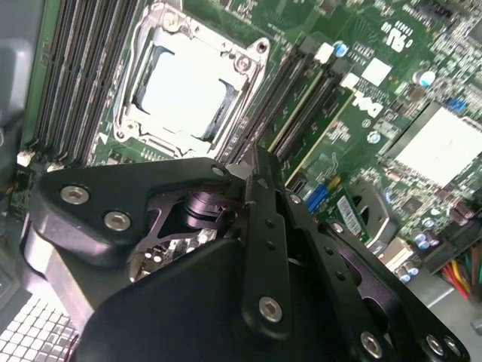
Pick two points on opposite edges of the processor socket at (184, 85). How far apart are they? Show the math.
True size ~ 7.0 cm
Opposite edges: (137, 71), (248, 104)
Size in pixels = sqrt((248 - 137)**2 + (104 - 71)**2) = 116 px
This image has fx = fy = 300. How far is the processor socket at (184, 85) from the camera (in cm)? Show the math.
Depth = focal length * true size / size in pixels = 300 * 7.0 / 116 = 18.1 cm
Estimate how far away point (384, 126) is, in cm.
19.3
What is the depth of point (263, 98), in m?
0.185
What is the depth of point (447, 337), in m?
0.088
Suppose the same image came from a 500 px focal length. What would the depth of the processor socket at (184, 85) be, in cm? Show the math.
Depth = focal length * true size / size in pixels = 500 * 7.0 / 116 = 30.2 cm
